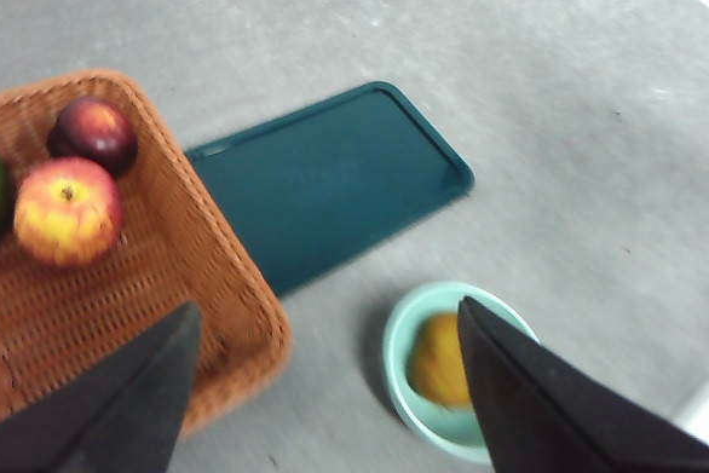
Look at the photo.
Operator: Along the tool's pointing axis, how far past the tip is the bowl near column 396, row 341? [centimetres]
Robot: around 24.7 cm
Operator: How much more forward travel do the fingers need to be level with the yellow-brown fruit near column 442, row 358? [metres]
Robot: around 0.222 m
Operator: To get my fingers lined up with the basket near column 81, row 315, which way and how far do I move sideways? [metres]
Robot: left: 0.178 m
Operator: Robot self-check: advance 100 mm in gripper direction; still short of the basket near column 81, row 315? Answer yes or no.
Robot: yes
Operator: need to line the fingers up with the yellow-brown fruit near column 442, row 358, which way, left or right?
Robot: right
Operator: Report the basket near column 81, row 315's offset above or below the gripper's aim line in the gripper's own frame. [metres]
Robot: down: 0.154 m
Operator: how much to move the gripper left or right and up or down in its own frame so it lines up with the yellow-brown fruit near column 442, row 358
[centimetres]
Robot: right: 7.9 cm, then down: 18.6 cm
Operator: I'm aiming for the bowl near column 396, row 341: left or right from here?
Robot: right
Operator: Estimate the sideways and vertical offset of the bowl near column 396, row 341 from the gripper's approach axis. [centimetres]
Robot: right: 4.9 cm, then down: 19.0 cm
